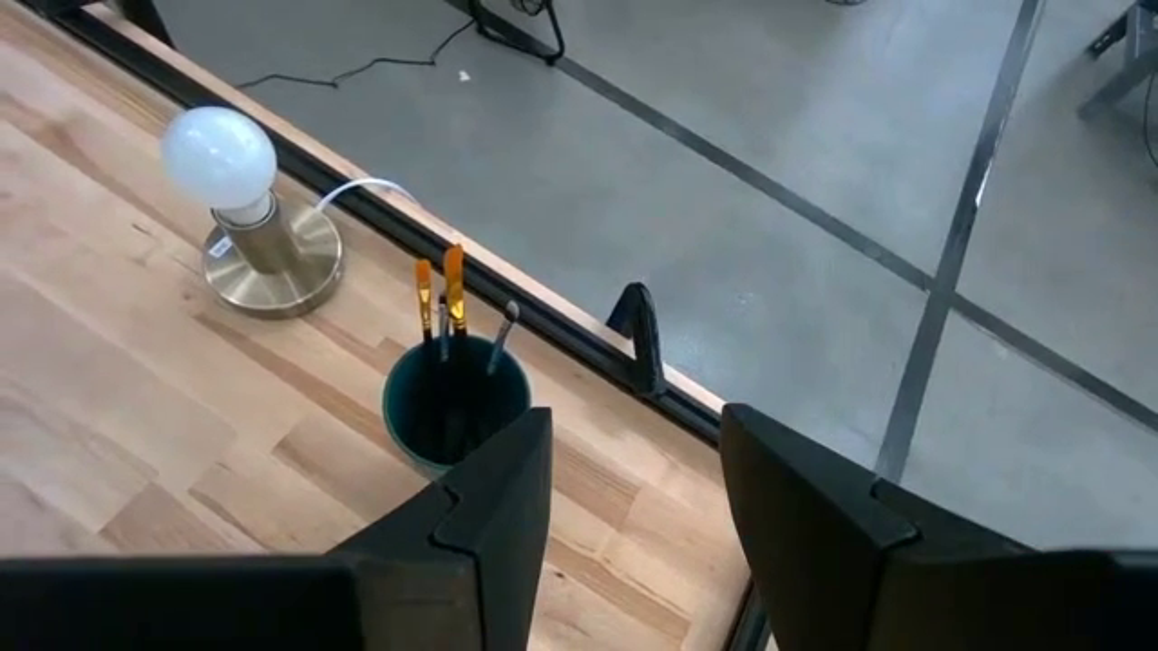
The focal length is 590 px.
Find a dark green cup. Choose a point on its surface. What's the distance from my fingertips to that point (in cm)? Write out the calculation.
Where the fingertips would meet: pixel (647, 424), depth ≈ 10.9 cm
Dark green cup: pixel (447, 404), depth ≈ 35.8 cm
Ahead = object depth - fingertip depth = 35.8 - 10.9 = 24.9 cm
Right of the fingertips ≈ -9.8 cm
Down from the fingertips ≈ 3.0 cm
Total distance = √(ahead² + right² + down²) = √(24.9² + (-9.8)² + 3.0²) = 26.9 cm
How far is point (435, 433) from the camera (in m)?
0.346
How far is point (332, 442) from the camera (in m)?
0.405
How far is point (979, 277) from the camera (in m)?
1.909
